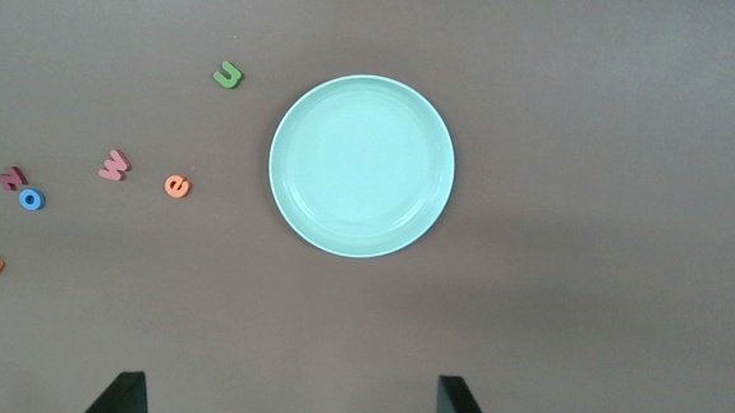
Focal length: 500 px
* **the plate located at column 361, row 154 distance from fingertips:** 40cm.
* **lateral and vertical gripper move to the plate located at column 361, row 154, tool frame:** 5cm right / 7cm up.
